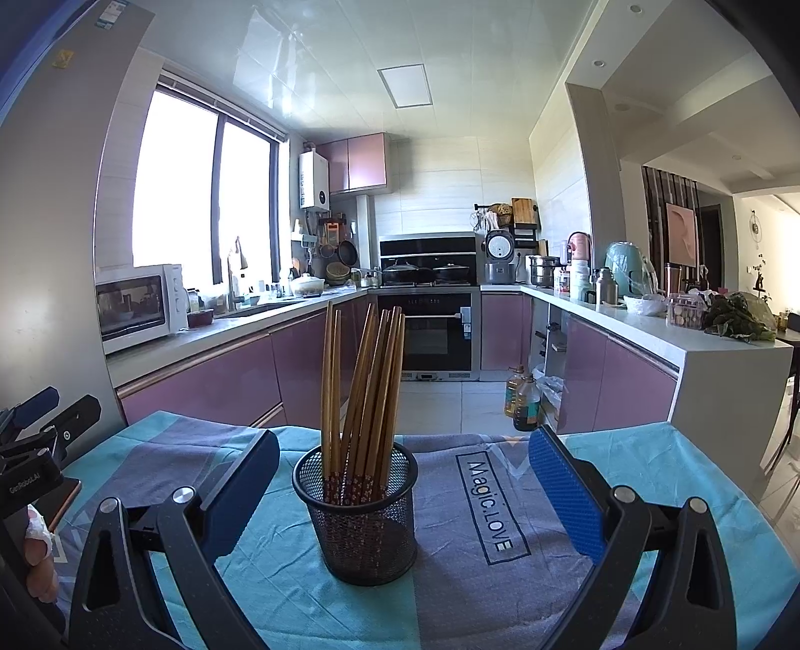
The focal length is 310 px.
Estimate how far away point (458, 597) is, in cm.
17.3
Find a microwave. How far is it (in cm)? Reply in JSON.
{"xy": [143, 303], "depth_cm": 71.7}
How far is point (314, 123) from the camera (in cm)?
203.6
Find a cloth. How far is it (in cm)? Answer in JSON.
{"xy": [456, 599], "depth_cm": 17.2}
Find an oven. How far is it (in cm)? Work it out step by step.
Position in the image: (443, 317)
Opposite edges: (428, 287), (428, 380)
Size in pixels = 380 − 287 = 93 px
Real size ≈ 76.4 cm
Depth = focal length × real size ÷ size in pixels = 310 × 76.4 ÷ 93 = 254.7 cm
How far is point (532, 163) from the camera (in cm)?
241.2
